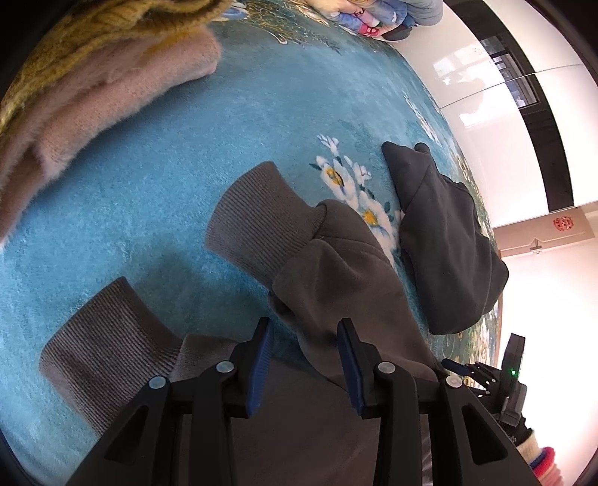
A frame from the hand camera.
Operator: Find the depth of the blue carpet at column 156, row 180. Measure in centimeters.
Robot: 13.0 cm
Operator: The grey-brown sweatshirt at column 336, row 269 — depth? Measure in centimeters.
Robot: 12.5 cm
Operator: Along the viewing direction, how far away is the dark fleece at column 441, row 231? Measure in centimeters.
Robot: 27.4 cm
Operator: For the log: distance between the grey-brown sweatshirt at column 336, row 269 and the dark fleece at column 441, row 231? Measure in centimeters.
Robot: 23.3 cm
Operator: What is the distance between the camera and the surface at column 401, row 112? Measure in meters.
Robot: 0.447 m
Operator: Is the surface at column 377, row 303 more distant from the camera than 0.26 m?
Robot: no
